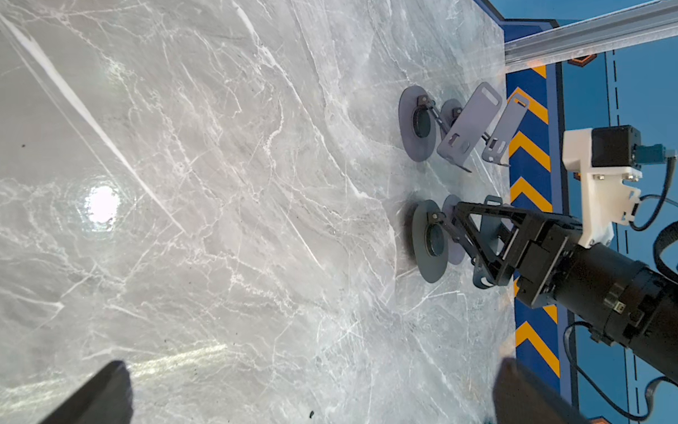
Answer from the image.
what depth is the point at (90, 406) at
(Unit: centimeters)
7.8 centimeters
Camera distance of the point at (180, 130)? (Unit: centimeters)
22.0 centimeters
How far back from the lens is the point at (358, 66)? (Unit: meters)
0.353 meters
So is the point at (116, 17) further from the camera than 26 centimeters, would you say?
No
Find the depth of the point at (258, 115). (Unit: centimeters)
26.4 centimeters
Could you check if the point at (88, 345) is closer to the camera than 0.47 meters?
Yes
